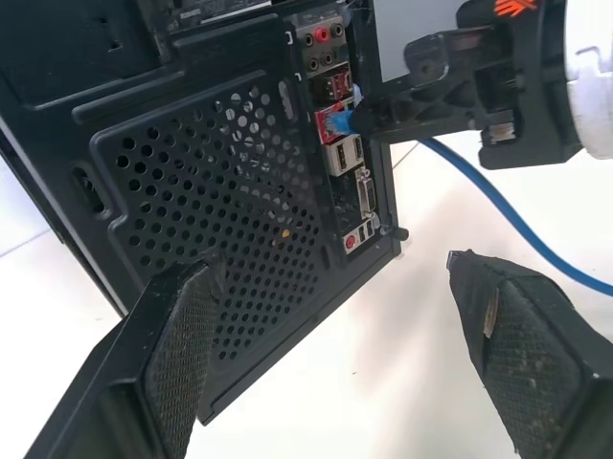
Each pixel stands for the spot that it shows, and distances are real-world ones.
<question>Any idea how far the point at (237,53) is from the point at (336,72)? Reply in plain English.</question>
<answer>I get 6.6 cm.</answer>
<question>Say whether the point at (241,178) sits closer to the lens than the point at (132,346) does. Write 1 for yes and 0 for no.</question>
<answer>0</answer>
<question>how far is it the point at (262,60) to the point at (2,100)
Reply in plain English.</question>
<answer>Just about 10.3 cm.</answer>
<question>Let me know the depth of the point at (336,72). Reply in plain English.</question>
<answer>The depth is 21.1 cm.</answer>
